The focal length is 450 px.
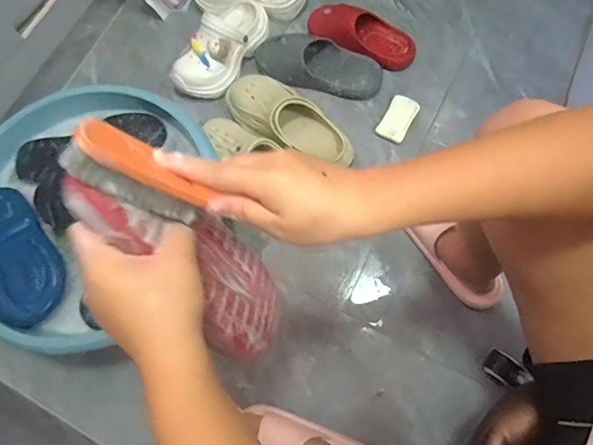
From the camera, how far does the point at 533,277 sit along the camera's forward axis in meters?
0.441

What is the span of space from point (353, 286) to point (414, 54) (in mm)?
522

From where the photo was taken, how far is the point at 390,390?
804 mm

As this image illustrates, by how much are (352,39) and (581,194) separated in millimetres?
762

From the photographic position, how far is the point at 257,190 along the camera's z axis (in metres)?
0.319

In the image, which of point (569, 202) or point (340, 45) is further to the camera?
point (340, 45)

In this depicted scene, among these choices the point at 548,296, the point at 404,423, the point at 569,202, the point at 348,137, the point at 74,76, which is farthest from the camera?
the point at 74,76

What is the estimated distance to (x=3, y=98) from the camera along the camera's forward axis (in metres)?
0.913

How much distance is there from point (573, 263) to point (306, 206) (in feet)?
0.895

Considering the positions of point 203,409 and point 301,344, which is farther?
point 301,344

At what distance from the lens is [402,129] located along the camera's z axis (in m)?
0.923

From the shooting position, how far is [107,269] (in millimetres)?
308

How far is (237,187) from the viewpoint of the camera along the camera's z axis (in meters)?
0.322

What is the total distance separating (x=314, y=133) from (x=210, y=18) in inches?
12.20

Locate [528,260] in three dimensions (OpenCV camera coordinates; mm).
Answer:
(234, 38, 442)

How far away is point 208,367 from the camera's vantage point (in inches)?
12.06

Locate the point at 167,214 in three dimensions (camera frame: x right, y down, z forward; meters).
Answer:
(-0.093, -0.006, 0.333)

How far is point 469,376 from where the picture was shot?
801 mm

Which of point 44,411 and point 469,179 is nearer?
point 469,179

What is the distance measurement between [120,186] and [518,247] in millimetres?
375

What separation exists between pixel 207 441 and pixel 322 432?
531 mm

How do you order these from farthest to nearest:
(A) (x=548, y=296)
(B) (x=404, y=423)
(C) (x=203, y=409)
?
(B) (x=404, y=423)
(A) (x=548, y=296)
(C) (x=203, y=409)

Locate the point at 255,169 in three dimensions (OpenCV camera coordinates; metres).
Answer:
(-0.028, -0.038, 0.324)
